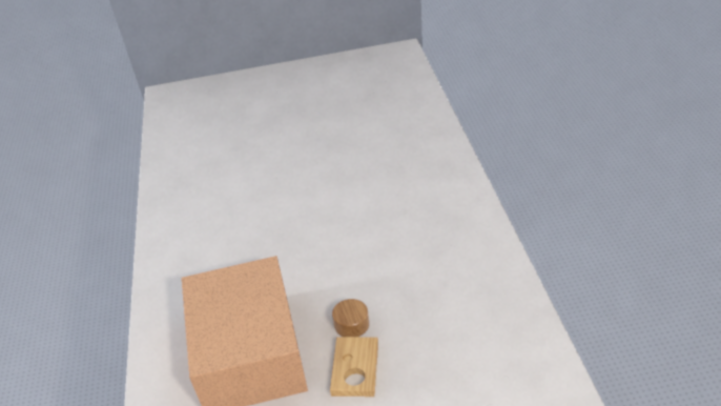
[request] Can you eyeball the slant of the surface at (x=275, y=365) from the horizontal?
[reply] 90 deg.
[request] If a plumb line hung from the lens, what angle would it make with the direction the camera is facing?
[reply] 50 deg.
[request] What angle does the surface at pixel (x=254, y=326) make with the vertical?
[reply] 90 deg.
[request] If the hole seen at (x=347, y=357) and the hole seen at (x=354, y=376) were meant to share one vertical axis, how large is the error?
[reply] 3 cm.
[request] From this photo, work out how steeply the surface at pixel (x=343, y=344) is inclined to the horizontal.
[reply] 0 deg.
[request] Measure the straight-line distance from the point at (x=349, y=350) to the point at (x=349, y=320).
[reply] 4 cm.
